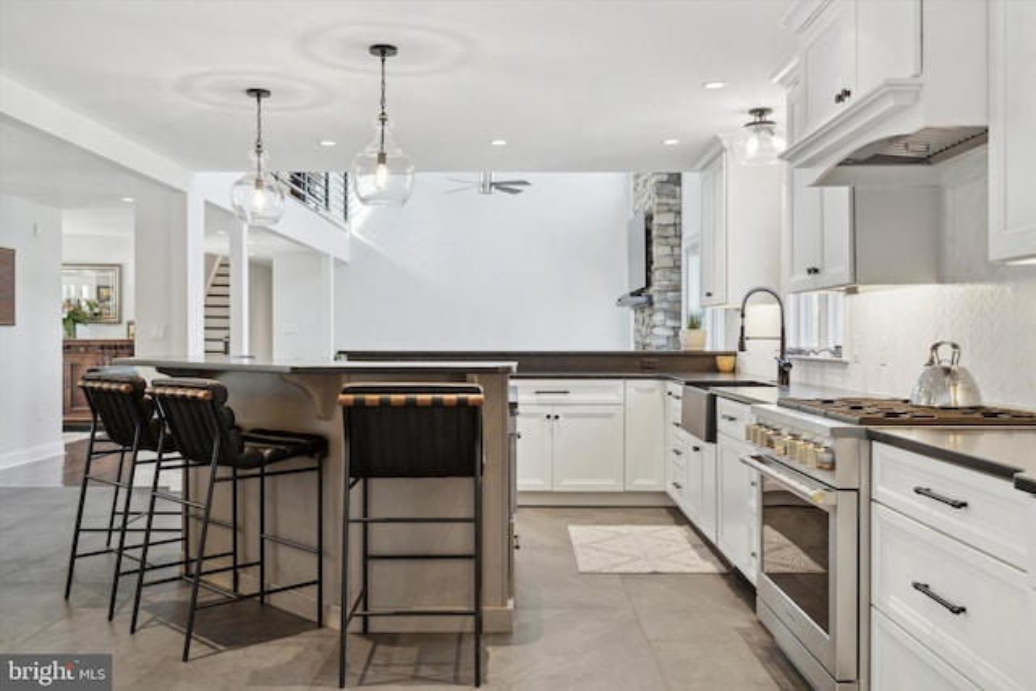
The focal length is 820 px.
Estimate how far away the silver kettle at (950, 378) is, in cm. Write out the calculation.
Opposite edges: (909, 398), (982, 398)
Actual span ≈ 23.6 cm
Apparent span = 982 − 909 = 73 px
Distance from the camera = focal length × actual span / apparent span = 820 × 23.6 / 73 = 265.1 cm
